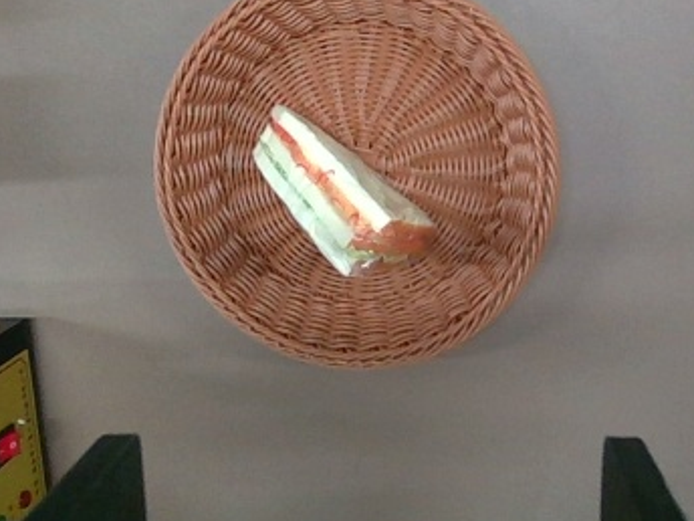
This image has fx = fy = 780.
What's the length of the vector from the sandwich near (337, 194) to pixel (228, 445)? roughly 27.5 centimeters
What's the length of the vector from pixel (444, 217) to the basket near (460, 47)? roughly 13.0 centimeters
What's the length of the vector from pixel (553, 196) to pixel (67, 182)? roughly 38.6 centimeters
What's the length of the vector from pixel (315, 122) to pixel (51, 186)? roughly 22.6 centimeters
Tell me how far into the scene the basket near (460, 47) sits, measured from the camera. roughly 55.6 centimeters
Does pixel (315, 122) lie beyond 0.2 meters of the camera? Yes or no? yes
